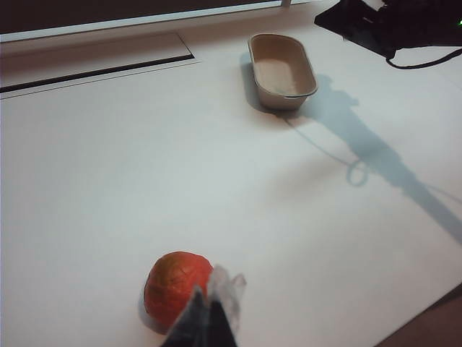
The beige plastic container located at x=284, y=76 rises 0.04 meters from the table.
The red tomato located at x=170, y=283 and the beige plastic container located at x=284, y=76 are 0.49 meters apart.
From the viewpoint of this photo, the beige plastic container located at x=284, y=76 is 0.66 meters away.
